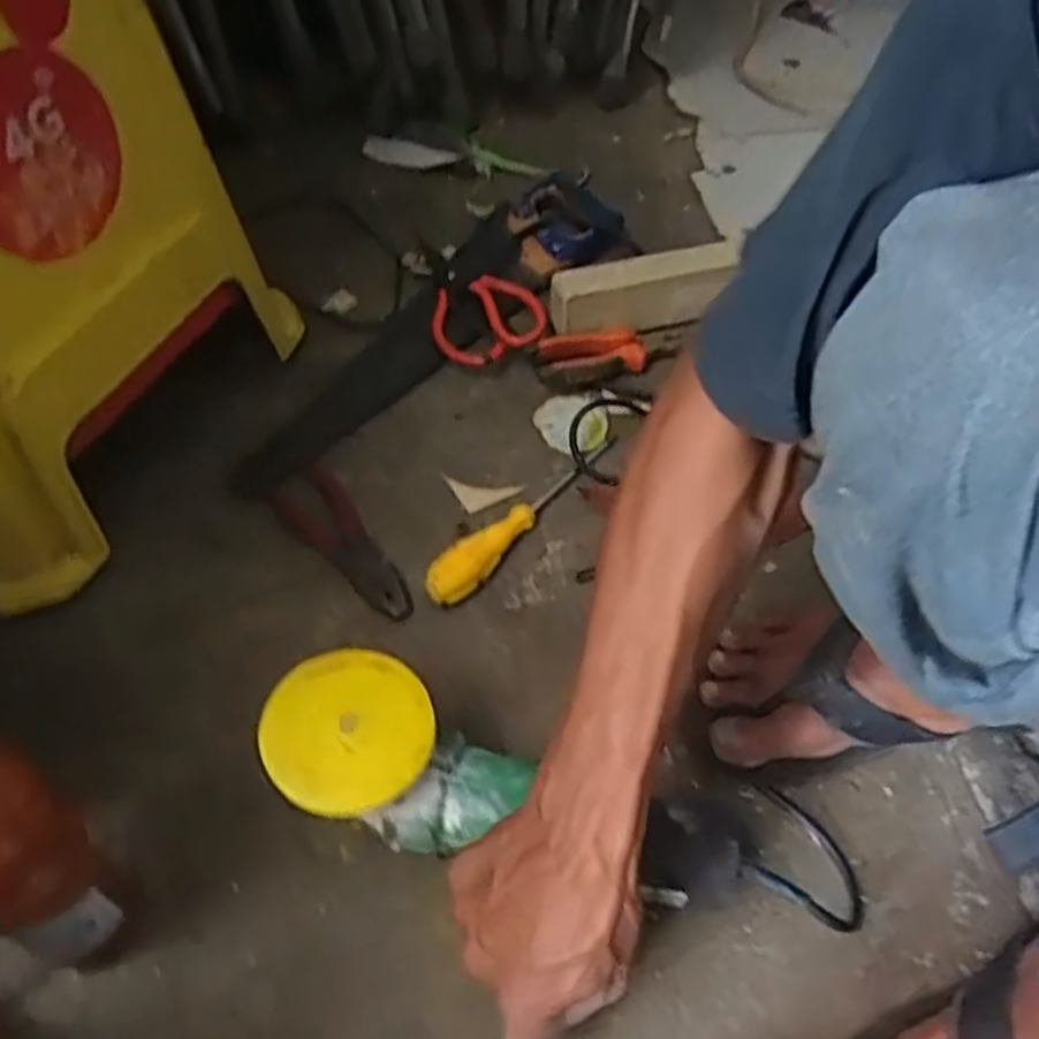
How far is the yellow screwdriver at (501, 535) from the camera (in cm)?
69.8
